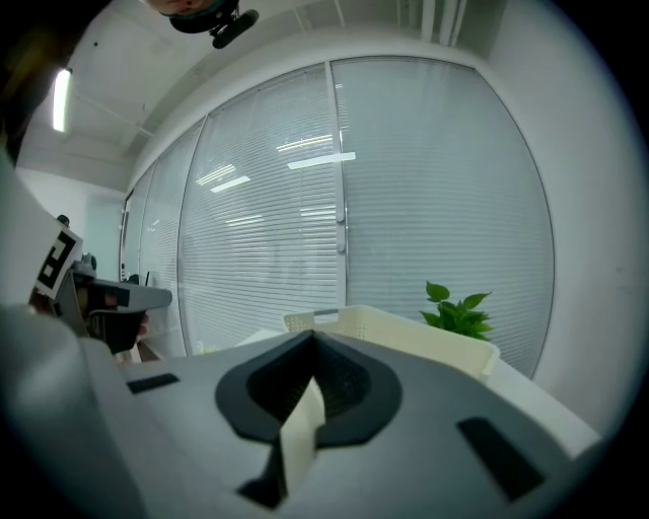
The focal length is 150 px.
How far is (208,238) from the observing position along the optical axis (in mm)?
742

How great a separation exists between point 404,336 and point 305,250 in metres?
0.433

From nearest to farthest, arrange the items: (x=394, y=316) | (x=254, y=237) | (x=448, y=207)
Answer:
(x=394, y=316) → (x=448, y=207) → (x=254, y=237)

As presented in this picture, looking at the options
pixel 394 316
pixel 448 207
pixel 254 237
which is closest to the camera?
pixel 394 316

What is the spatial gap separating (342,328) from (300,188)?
0.553m

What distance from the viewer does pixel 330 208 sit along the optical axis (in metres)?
0.571

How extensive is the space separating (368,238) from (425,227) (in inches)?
8.29

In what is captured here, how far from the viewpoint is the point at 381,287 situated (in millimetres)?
510

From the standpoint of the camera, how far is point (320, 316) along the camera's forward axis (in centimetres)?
39.0

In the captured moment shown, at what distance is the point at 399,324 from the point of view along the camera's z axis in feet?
1.027

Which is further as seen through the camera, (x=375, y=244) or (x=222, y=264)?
(x=222, y=264)

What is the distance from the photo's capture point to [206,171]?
2.590 feet

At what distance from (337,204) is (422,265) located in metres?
0.375

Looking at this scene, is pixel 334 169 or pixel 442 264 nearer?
pixel 442 264

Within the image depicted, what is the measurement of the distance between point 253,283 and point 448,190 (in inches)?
35.11

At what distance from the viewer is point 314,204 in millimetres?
587

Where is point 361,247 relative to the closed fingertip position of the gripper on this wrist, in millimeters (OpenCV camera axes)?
(149, -91, 428)

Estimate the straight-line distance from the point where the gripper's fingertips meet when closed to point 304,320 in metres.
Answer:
0.290

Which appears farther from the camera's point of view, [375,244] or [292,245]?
[292,245]

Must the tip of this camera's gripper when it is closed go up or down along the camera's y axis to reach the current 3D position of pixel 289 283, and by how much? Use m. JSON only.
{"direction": "down", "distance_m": 0.047}

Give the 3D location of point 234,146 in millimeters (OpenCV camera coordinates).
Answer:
(-525, -678, 731)

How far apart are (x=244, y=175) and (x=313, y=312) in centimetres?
74.9

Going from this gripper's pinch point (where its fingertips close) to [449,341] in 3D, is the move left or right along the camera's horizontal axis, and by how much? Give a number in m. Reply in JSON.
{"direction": "right", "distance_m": 0.228}

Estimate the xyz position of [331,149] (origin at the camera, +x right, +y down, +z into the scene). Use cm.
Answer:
(4.0, -46.8, 57.6)

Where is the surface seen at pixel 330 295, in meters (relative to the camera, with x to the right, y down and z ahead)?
(0.031, 0.138, 0.558)

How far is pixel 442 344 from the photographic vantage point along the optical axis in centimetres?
21.0

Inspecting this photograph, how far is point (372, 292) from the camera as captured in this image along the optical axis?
51.7cm
